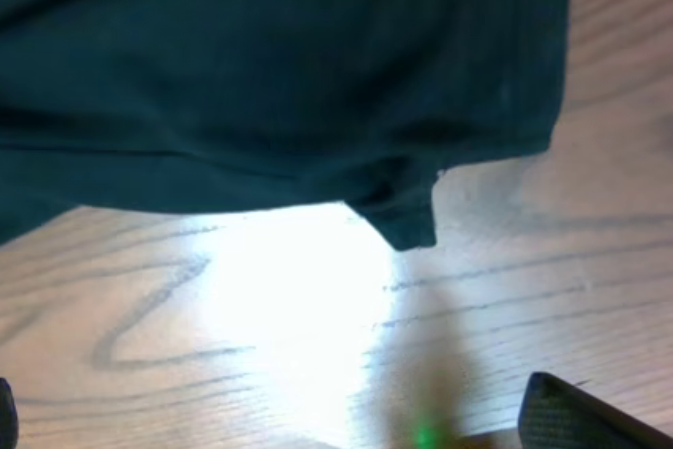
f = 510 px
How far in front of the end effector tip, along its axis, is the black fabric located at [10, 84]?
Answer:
16.0 cm forward.
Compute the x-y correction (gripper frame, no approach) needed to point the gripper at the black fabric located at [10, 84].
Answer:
11.4 cm left, 3.6 cm up.
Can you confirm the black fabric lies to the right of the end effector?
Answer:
No
